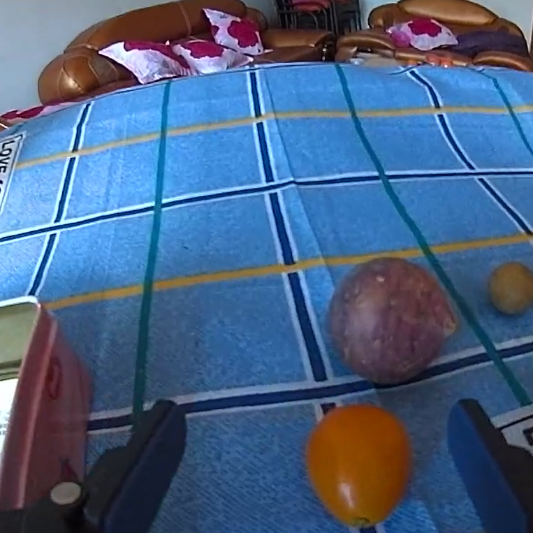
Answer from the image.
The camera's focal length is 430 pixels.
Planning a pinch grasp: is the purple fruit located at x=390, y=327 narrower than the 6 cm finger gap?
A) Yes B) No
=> A
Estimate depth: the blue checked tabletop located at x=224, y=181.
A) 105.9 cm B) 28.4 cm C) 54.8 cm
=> B
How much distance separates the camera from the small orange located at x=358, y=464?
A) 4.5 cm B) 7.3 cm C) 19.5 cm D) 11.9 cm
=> D
